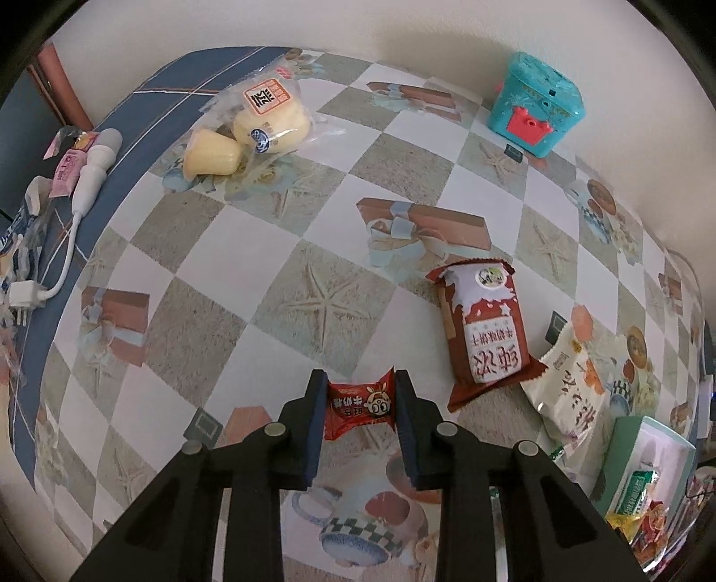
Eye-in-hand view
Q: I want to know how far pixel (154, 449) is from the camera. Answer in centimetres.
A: 12.4
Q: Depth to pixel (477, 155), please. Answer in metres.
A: 0.198
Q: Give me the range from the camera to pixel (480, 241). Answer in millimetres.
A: 173
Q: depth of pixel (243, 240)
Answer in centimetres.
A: 16.3
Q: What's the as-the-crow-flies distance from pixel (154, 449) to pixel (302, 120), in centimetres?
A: 24.3
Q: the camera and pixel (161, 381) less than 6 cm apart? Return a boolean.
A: false
